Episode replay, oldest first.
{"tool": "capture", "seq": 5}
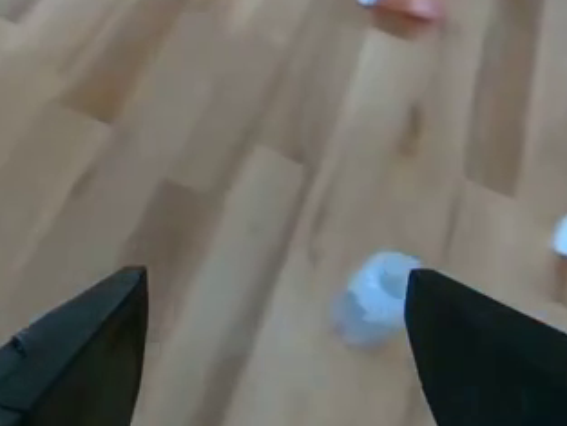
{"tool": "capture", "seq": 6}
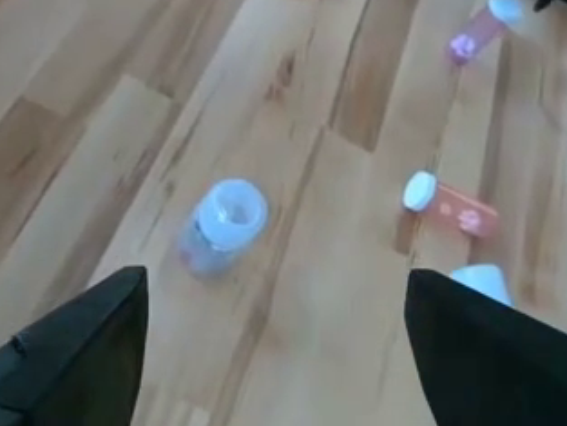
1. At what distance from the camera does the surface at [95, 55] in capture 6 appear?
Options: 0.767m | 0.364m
0.364m
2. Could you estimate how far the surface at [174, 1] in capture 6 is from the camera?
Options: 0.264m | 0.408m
0.408m
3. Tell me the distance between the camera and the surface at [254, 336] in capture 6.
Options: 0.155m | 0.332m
0.332m
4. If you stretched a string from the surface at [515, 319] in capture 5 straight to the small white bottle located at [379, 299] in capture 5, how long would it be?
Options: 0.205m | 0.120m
0.205m
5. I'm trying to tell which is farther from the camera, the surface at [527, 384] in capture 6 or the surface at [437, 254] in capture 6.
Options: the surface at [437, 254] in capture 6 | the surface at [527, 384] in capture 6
the surface at [437, 254] in capture 6
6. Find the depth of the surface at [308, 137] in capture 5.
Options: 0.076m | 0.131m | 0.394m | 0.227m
0.394m
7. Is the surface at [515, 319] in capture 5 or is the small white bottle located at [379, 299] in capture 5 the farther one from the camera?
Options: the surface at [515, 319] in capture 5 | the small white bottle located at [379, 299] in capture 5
the small white bottle located at [379, 299] in capture 5
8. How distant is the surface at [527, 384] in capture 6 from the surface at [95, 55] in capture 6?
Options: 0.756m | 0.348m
0.348m
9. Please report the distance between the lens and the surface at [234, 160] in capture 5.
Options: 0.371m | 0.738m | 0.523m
0.371m
